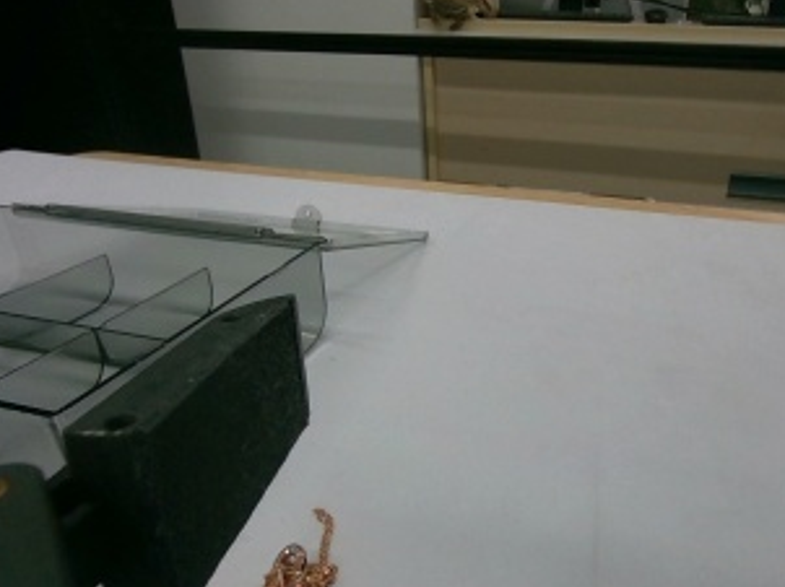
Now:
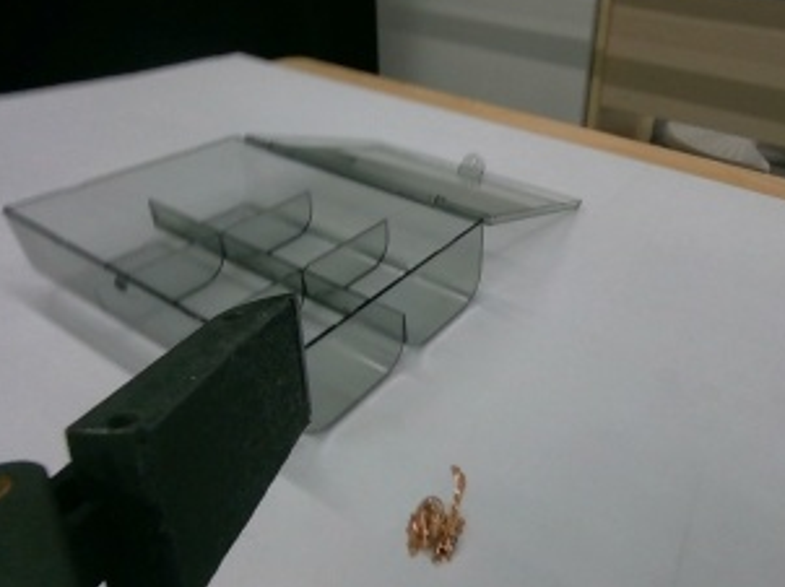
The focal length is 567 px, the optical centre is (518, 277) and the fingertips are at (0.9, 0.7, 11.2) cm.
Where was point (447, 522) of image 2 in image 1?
[313, 572]
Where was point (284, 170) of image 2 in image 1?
[73, 241]
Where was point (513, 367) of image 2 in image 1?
[377, 393]
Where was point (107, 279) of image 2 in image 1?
out of view
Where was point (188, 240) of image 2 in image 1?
out of view
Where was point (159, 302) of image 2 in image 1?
out of view
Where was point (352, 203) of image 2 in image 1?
[161, 261]
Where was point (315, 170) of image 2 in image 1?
[106, 227]
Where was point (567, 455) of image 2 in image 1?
[452, 466]
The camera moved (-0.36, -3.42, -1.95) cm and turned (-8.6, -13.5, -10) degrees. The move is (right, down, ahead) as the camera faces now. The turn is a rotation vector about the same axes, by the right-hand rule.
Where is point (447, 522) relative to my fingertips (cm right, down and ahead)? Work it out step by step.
Same point in image 1: (313, 572)
Lens distortion: small
With the camera's turn undone = (313, 572) rotated by (8.6, 13.5, 10) degrees = (427, 434)
Parallax in y = 434 - 522 = -88 px
Pixels from centre = 434 - 277 = 157 px
Depth = (focal length * move down - pixels from centre * move ahead) / parallax = (567 * (-3.42) - 157 * (-1.95)) / (-88) = (-1939.14 - (-306.15)) / (-88) = -1632.99 / (-88) = 18.6 cm
Right of the camera = (x - centre x) * depth / focal length = (447 - 518) * 18.6 / 567 = -2.3 cm
Down from the camera = (y - centre y) * depth / focal length = (522 - 277) * 18.6 / 567 = 8.0 cm
Offset = (right, down, depth) - fingertips = (-2.3, 8.0, 18.6) - (0.9, 0.7, 11.2) = (-3.2, 7.3, 7.4) cm
Between the fingers? no
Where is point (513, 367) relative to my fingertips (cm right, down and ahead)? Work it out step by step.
Same point in image 1: (377, 393)
Lens distortion: small
With the camera's turn undone = (377, 393) rotated by (8.6, 13.5, 10) degrees = (504, 291)
Parallax in y = 291 - 367 = -76 px
Pixels from centre = 291 - 277 = 14 px
Depth = (focal length * move down - pixels from centre * move ahead) / parallax = (567 * (-3.42) - 14 * (-1.95)) / (-76) = (-1939.14 - (-27.3)) / (-76) = -1911.84 / (-76) = 25.2 cm
Right of the camera = (x - centre x) * depth / focal length = (513 - 518) * 25.2 / 567 = -0.2 cm
Down from the camera = (y - centre y) * depth / focal length = (367 - 277) * 25.2 / 567 = 4.0 cm
Offset = (right, down, depth) - fingertips = (-0.2, 4.0, 25.2) - (0.9, 0.7, 11.2) = (-1.1, 3.3, 14.0) cm
Between the fingers? no
